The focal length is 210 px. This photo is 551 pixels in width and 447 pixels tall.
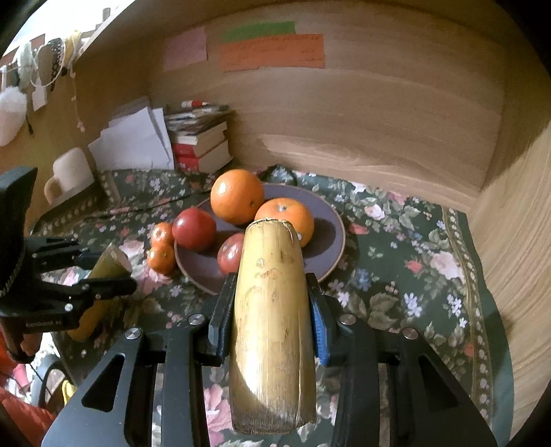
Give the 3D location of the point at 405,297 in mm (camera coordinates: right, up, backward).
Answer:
(141, -73, -181)

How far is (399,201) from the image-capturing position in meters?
0.302

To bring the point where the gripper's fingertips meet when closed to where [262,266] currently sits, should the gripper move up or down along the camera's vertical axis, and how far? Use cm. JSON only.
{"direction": "up", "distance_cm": 1.9}

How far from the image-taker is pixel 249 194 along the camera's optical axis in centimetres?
24.0

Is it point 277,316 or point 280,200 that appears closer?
point 277,316

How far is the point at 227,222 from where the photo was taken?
0.251m

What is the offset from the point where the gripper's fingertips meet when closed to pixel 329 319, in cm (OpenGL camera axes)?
(2.3, 0.0, 5.1)

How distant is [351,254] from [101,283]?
250 millimetres

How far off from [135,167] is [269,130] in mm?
297

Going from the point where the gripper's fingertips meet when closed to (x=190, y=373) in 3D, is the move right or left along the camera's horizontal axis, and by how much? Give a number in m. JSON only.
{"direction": "left", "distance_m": 0.025}

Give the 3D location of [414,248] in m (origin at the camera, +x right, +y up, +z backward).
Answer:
(0.188, -0.026, -0.229)

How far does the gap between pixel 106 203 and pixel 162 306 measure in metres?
0.325

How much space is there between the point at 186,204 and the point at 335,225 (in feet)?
0.749

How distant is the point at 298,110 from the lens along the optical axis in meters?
0.331

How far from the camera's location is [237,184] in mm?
232

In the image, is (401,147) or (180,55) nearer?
(401,147)

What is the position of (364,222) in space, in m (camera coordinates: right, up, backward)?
(0.135, 0.008, -0.282)

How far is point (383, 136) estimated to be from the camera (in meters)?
0.290

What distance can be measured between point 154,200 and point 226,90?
0.259m

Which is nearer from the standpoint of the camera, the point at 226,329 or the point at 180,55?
the point at 226,329

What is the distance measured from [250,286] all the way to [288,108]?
0.346 m

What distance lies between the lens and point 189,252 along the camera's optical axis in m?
0.227

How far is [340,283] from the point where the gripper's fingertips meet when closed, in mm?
105

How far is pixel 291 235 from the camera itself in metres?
0.115

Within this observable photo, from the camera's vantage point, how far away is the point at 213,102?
15.21 inches

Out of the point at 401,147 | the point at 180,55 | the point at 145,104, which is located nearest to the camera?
the point at 401,147

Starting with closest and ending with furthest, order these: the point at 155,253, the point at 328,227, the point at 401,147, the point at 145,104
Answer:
the point at 155,253
the point at 328,227
the point at 401,147
the point at 145,104
